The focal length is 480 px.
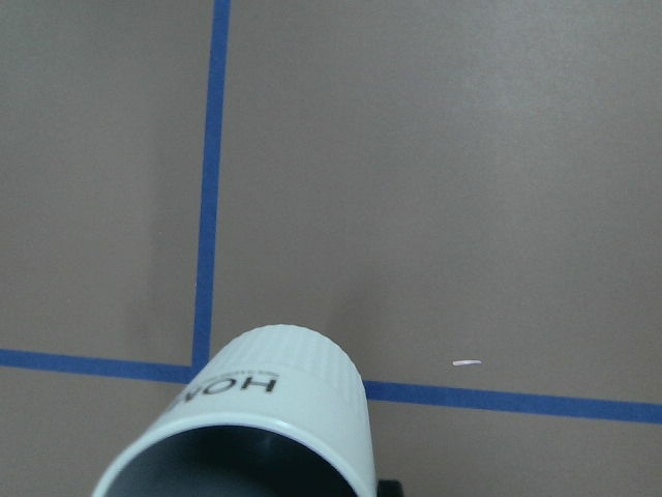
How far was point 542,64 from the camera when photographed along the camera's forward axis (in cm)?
26.2

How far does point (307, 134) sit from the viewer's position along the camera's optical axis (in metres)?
0.27

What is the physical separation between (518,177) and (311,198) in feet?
0.37

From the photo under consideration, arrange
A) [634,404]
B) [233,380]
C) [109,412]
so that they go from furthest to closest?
[109,412] → [634,404] → [233,380]

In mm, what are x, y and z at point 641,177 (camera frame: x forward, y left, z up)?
(252, -164, 37)

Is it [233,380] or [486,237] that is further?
[486,237]

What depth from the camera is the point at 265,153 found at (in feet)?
0.90

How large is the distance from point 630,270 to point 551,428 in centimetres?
9.2

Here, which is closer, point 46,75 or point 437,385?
point 437,385

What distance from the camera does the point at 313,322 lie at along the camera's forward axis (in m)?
0.27

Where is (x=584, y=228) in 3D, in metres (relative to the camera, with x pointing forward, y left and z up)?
(0.254, -0.134, 0.010)

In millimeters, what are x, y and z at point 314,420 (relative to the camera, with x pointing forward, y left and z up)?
(110, 4, -40)

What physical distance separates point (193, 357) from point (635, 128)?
271 mm

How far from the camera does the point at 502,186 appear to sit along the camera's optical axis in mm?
260

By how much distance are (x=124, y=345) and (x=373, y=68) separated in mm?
213

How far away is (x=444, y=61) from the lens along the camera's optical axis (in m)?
0.27

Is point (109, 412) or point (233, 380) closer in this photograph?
point (233, 380)

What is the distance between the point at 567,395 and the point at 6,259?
0.33m

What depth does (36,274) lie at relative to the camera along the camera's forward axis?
0.928 feet

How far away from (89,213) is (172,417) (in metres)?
0.21

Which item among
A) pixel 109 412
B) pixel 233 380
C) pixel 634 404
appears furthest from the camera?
pixel 109 412

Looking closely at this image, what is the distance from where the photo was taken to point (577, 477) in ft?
0.81

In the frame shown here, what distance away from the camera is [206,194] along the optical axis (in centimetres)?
27.6
